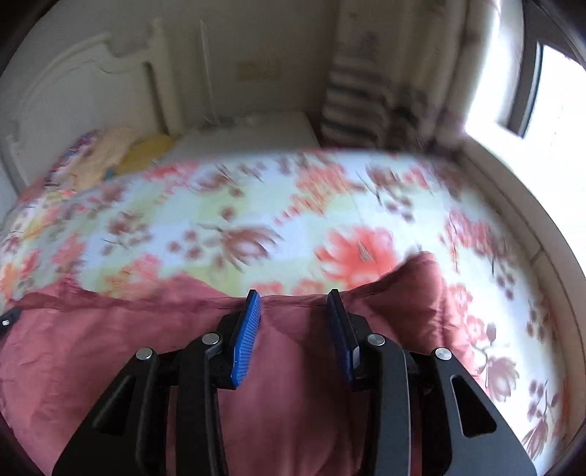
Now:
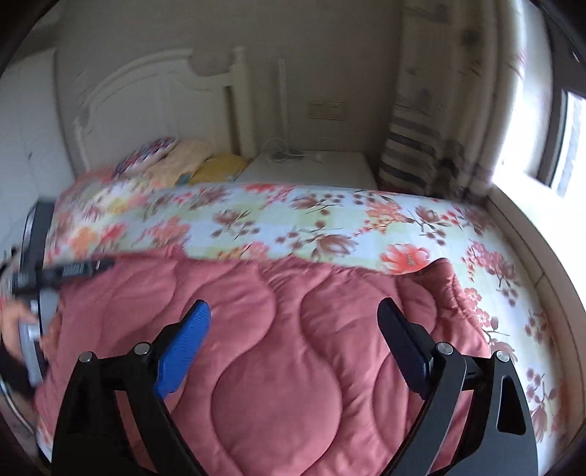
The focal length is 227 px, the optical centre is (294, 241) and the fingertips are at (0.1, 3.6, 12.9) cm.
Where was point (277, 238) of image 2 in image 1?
[171, 246]
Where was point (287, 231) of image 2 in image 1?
[184, 232]
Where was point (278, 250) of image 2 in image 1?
[171, 264]
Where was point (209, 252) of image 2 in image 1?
[100, 278]
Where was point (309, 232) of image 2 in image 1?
[213, 229]
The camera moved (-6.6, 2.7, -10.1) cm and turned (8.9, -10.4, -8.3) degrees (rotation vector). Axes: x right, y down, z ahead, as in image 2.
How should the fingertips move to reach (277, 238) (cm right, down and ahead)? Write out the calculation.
Same point in image 1: (171, 246)
Lens distortion: too large to triangulate
Depth: about 33.3 cm
Right of the camera = (x - centre x) * depth / focal length = (277 - 294) * 33.3 / 227 = -2.5 cm
Down from the camera = (y - centre y) * depth / focal length = (238 - 241) * 33.3 / 227 = -0.4 cm
From the fingertips = (right, down, depth) - fingertips = (-2.5, -0.4, 33.3) - (0.1, 3.6, 12.9) = (-2.6, -4.0, 20.4) cm
Would closing now pinch that exact spot? no
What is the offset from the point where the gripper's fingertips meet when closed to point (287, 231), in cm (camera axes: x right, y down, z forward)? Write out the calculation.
Same point in image 1: (184, 232)
Lens distortion: too large to triangulate
Depth: about 34.7 cm
Right of the camera = (x - centre x) * depth / focal length = (287 - 294) * 34.7 / 227 = -1.1 cm
Down from the camera = (y - centre y) * depth / focal length = (231 - 241) * 34.7 / 227 = -1.5 cm
From the fingertips = (right, down, depth) - fingertips = (-1.1, -1.5, 34.7) - (0.1, 3.6, 12.9) = (-1.2, -5.1, 21.8) cm
Would closing now pinch that exact spot? no
